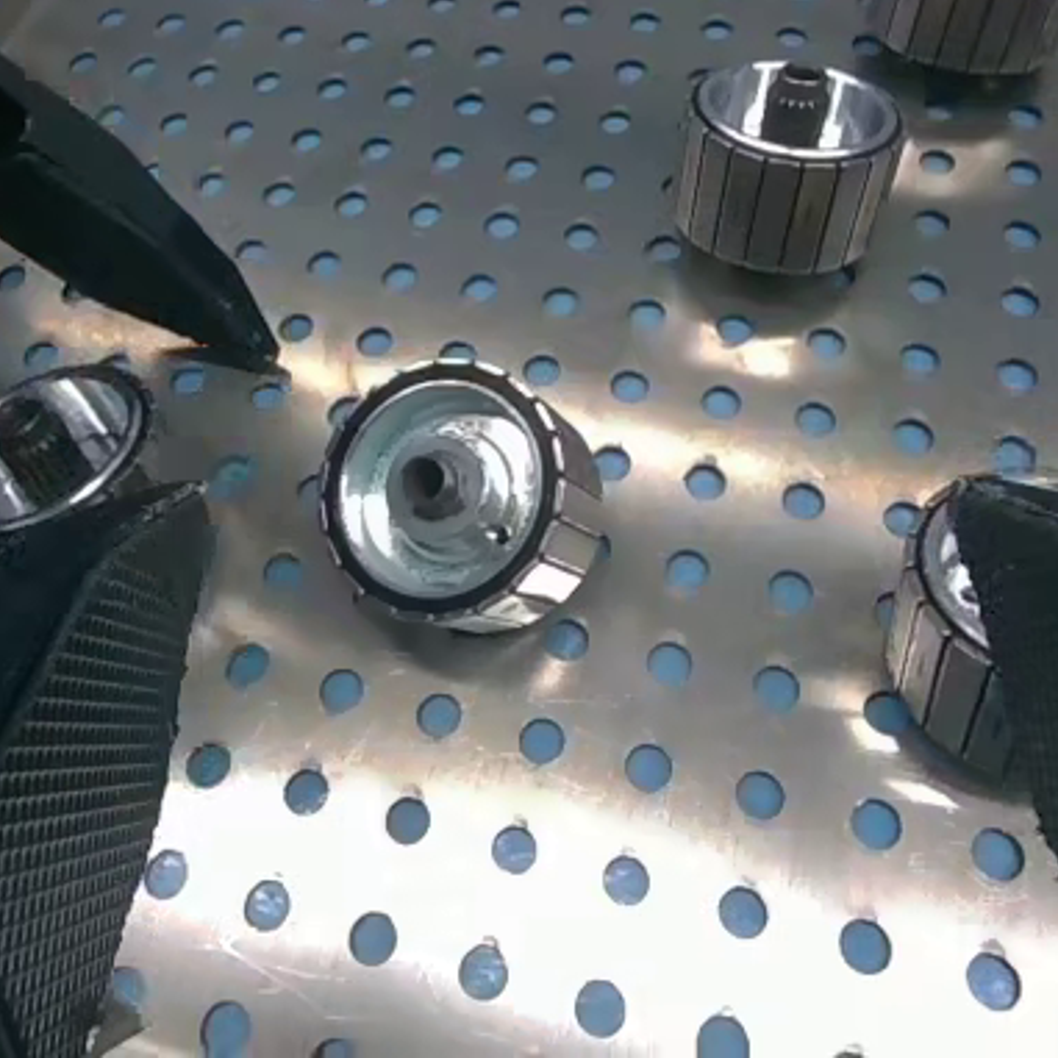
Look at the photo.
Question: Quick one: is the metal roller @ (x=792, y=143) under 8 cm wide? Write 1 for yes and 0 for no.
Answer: 1

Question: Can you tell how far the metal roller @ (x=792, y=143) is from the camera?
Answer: 18.8 cm

